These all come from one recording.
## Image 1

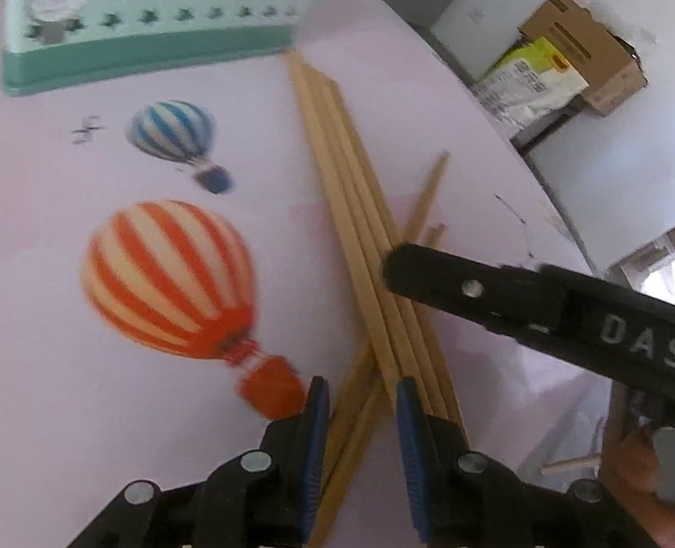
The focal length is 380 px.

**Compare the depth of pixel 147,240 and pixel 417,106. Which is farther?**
pixel 417,106

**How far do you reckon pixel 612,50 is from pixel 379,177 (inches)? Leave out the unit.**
57

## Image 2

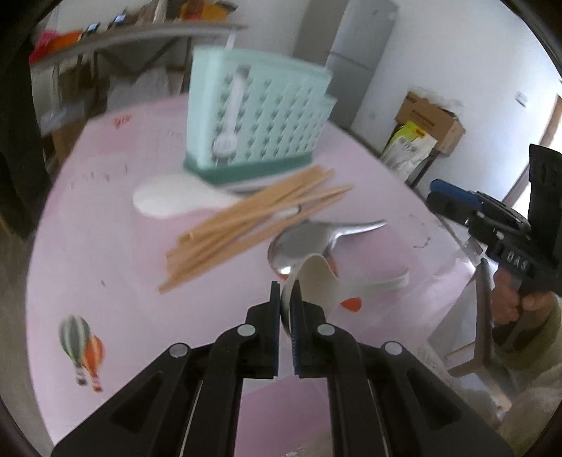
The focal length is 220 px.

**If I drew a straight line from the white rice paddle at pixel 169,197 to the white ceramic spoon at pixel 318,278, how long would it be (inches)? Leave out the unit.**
6

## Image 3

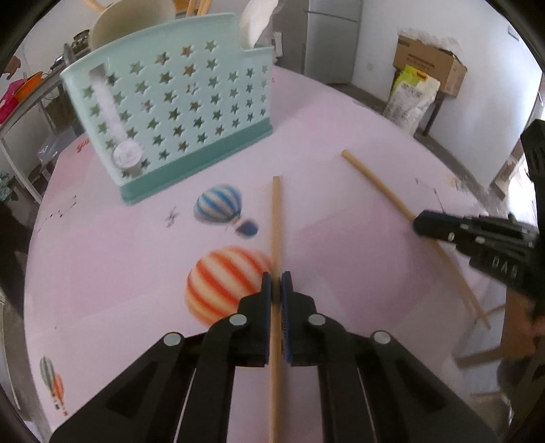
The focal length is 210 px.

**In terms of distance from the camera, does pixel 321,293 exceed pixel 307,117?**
no

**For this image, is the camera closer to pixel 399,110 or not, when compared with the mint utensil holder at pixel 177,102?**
no

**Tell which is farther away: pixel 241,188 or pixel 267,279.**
pixel 241,188

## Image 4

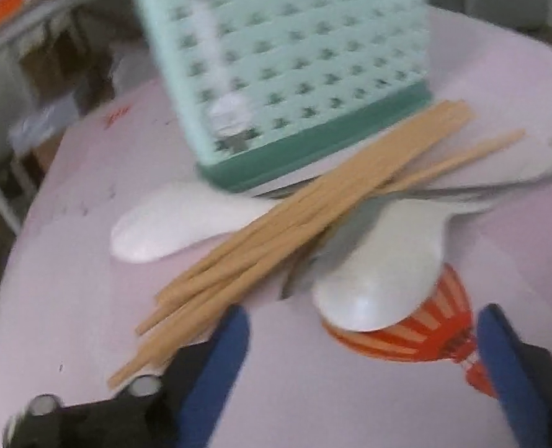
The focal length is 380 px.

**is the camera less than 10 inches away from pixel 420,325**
yes

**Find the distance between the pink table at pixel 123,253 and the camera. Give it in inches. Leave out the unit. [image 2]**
5

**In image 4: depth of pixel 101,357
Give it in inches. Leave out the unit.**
6

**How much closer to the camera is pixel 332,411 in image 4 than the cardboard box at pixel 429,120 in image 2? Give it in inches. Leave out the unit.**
37

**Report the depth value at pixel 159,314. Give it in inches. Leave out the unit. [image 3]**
4

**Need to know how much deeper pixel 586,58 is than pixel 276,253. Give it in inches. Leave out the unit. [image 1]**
35

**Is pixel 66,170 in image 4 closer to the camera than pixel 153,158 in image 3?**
no

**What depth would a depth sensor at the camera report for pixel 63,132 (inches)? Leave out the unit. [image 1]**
5

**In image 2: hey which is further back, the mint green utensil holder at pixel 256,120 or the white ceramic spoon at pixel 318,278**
mint green utensil holder

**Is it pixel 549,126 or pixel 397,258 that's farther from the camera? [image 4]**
pixel 549,126

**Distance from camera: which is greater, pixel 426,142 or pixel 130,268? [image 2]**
pixel 426,142

